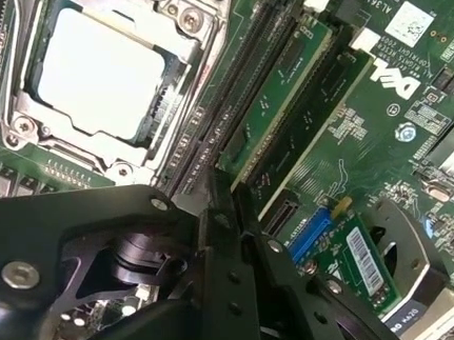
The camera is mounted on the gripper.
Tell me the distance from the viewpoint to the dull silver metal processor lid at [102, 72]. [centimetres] It's roughly 16.1cm from the lens.
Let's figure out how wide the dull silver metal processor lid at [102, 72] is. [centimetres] Best guess: 4.4cm.
